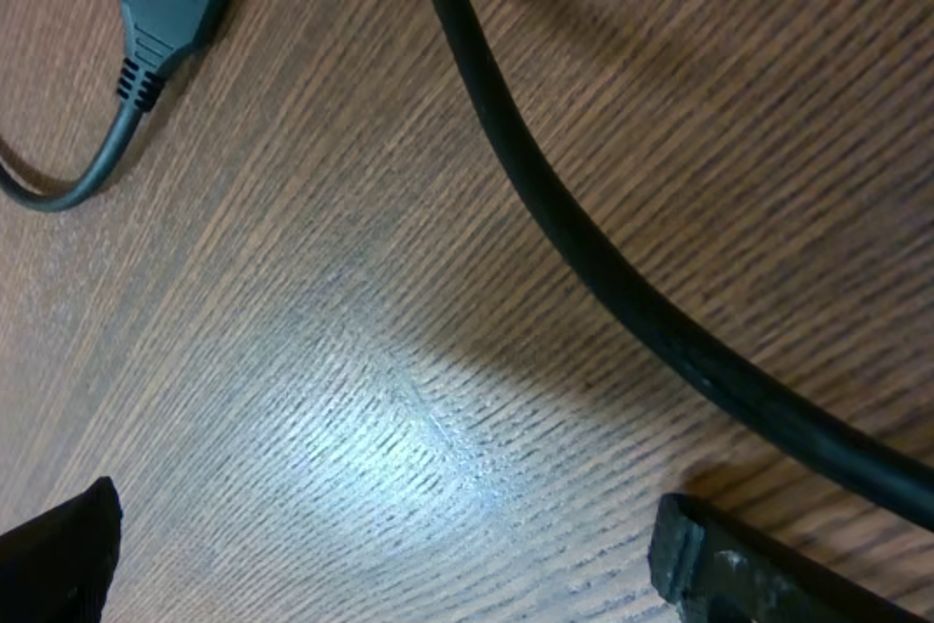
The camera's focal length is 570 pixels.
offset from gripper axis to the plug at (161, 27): 2 inches left, 3 inches up.
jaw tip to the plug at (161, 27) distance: 5 inches.
